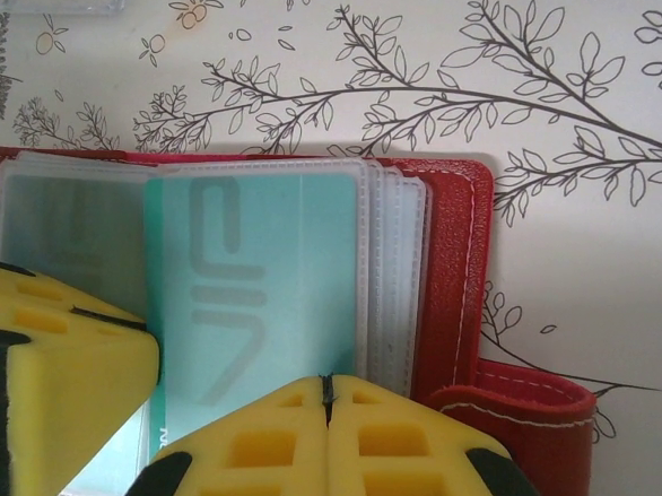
Getting the TCP in line with the teal credit card seen at <263, 278> takes one centimetre to the left and two centimetres up.
